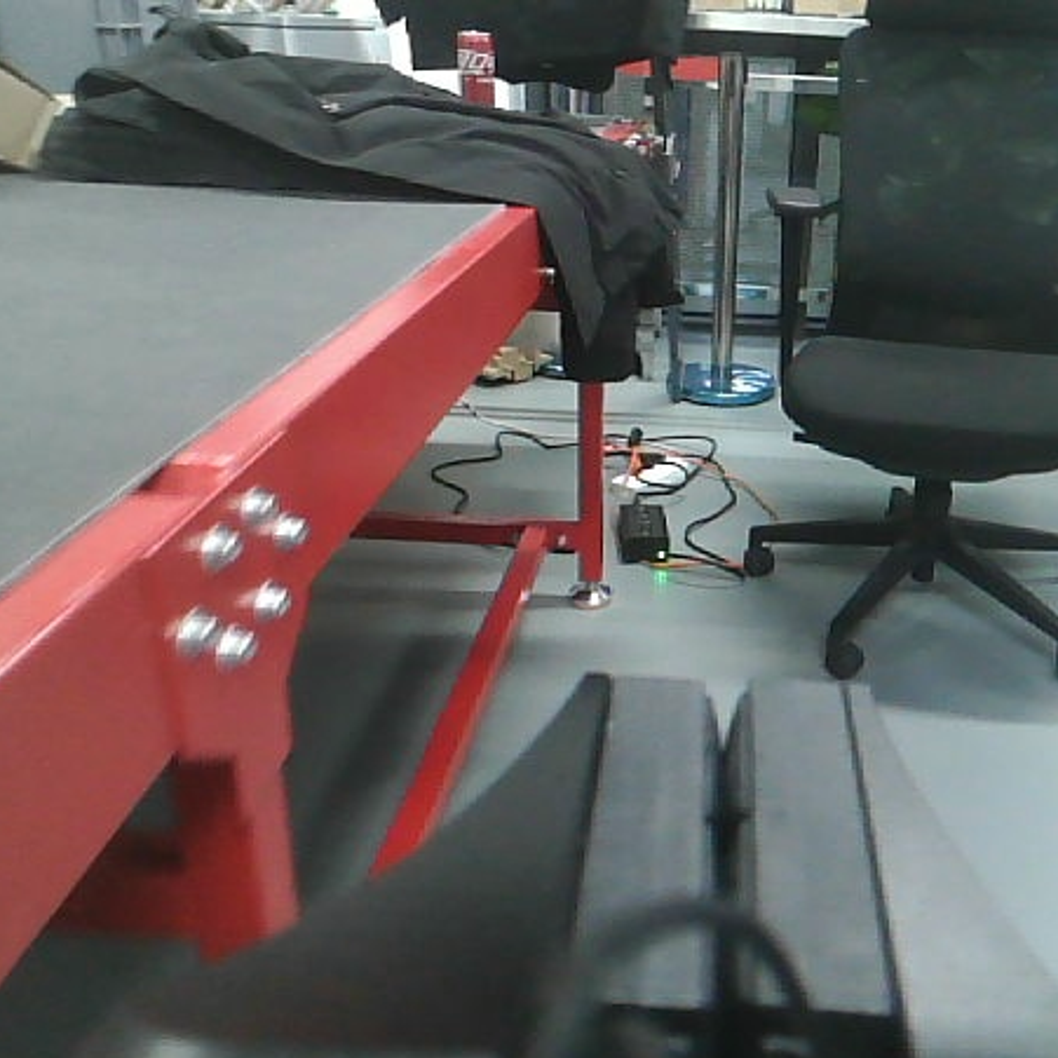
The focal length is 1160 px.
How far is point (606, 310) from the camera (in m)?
1.466
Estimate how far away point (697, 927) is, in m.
0.082
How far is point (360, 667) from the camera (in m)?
1.813
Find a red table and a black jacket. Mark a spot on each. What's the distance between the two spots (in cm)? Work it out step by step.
Red table: pixel (306, 444), depth ~ 63.3 cm
Black jacket: pixel (395, 130), depth ~ 132.8 cm
Difference across the image ~ 41.6 cm
Depth difference = 132.8 - 63.3 = 69.5 cm
Straight-line distance = sqrt(difference across the image**2 + depth difference**2) = sqrt(41.6**2 + 69.5**2) = 81.0 cm
